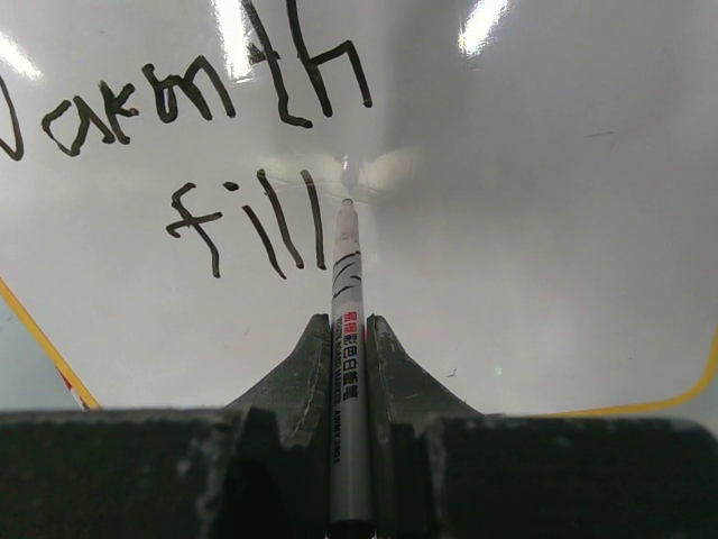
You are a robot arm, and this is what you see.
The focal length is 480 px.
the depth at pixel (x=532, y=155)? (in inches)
7.6 in.

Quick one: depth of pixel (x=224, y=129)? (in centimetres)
19.1 cm.

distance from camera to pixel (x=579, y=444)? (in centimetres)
3.3 cm.

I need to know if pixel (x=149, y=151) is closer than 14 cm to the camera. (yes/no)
No.

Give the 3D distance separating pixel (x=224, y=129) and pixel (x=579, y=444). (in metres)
0.184 m.

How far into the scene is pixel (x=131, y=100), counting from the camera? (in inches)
7.3 in.

